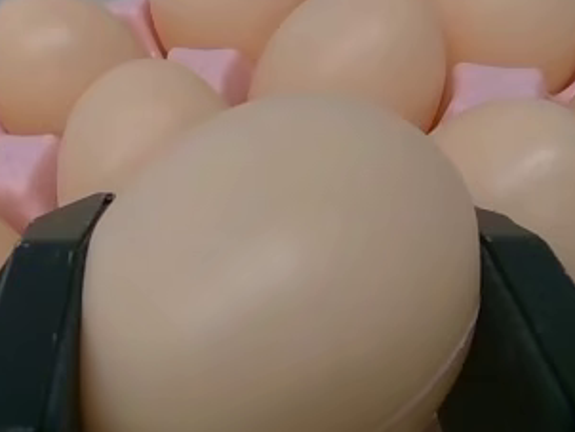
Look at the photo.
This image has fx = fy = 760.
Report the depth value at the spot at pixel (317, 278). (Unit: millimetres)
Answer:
Its depth is about 67 mm.
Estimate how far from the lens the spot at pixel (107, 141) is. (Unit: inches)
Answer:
About 5.3 in from the camera.
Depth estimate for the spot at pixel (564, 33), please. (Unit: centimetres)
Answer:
Around 16.9 cm.
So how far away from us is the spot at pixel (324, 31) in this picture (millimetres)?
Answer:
It's roughly 153 mm from the lens.
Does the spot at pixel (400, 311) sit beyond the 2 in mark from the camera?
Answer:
Yes
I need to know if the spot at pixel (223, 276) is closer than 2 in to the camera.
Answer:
No
